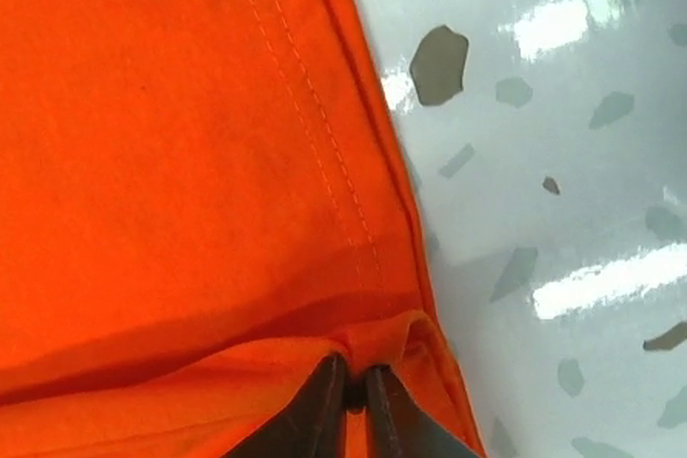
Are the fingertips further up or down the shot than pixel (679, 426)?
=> up
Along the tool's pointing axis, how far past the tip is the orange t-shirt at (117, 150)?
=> around 58 mm
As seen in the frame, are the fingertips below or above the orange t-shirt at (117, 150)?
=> below
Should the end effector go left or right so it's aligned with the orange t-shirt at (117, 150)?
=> left
